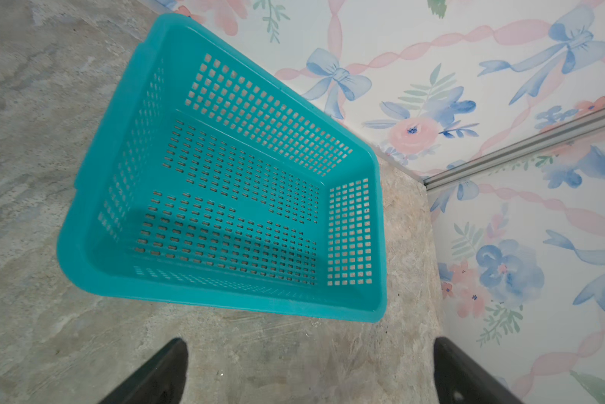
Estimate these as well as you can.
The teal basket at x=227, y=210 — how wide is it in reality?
Looks like 25.9 centimetres.
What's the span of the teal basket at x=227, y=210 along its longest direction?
Probably 36.3 centimetres.
